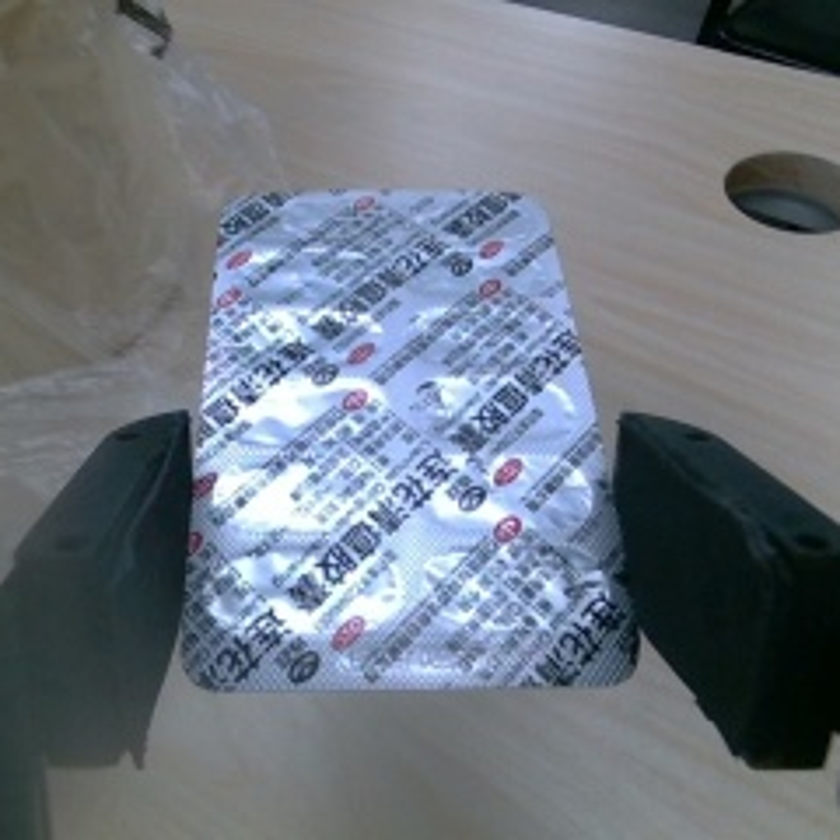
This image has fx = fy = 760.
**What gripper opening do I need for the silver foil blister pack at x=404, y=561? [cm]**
Roughly 4.9 cm.

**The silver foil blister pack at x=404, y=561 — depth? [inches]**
Roughly 3.3 in.

